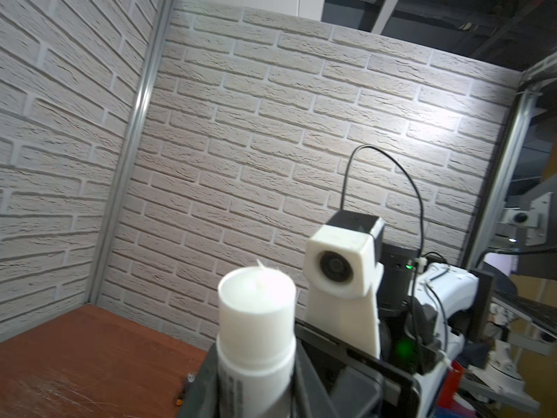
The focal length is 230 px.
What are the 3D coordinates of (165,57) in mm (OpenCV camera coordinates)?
(-354, -438, 714)

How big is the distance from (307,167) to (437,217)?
37.9cm

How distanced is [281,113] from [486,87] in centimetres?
54.4

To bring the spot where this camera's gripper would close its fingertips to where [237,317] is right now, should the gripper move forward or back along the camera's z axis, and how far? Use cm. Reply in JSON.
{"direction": "back", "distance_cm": 3.0}

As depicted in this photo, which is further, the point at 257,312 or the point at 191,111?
the point at 191,111

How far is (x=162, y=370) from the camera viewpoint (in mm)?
520

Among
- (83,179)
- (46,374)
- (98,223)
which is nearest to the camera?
(46,374)

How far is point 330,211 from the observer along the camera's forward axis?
2.273 feet

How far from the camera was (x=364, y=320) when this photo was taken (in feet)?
0.503

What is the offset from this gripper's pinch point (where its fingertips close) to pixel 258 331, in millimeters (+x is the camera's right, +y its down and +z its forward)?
(4, -24, -30)

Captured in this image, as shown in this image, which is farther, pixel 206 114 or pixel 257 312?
pixel 206 114

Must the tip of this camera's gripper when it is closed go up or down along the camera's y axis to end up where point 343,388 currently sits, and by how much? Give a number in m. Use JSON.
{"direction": "down", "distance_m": 0.037}

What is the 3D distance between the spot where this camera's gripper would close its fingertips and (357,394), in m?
0.072

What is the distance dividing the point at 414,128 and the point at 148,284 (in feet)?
2.925

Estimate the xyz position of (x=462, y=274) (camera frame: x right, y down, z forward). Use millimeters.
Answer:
(297, 100, 412)

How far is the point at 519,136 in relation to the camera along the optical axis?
0.674 m

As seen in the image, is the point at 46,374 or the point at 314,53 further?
the point at 314,53

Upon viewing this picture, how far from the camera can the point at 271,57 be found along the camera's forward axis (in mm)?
695

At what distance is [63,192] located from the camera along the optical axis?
0.537m

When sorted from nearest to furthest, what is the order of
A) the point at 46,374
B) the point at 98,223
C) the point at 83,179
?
1. the point at 46,374
2. the point at 83,179
3. the point at 98,223

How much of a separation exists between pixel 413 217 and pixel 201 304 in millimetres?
663

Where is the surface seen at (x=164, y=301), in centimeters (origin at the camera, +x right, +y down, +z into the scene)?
(-36.3, 27.3, 70.2)

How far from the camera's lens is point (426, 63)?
27.12 inches

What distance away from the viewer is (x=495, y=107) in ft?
2.281

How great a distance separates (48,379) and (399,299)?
62.3 cm

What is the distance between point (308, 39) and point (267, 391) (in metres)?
0.801

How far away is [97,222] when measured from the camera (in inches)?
26.16
